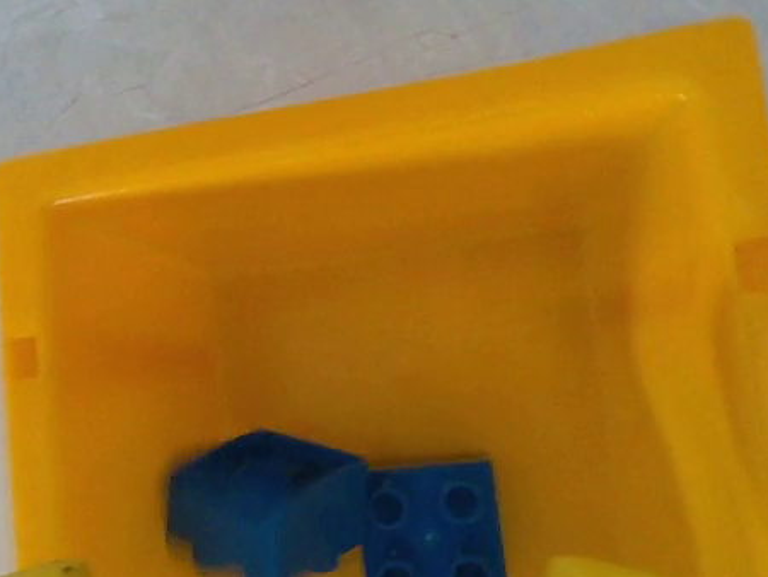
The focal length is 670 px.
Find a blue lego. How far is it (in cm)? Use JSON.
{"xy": [434, 545], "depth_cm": 14.7}
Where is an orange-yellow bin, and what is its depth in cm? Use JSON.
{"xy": [528, 263], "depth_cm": 16.6}
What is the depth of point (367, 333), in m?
0.174
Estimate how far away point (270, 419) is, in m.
0.179
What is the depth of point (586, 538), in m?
0.161
